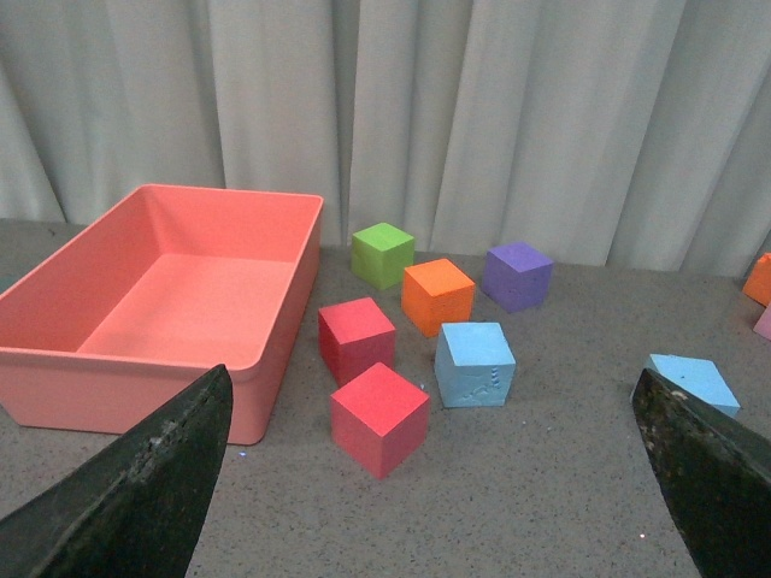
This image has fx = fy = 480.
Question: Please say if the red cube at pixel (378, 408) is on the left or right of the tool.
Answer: My answer: left.

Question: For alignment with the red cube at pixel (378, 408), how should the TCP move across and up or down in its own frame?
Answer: You'd move 1.5 cm left and 20.2 cm down.

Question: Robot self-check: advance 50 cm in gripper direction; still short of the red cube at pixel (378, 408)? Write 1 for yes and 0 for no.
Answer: 0

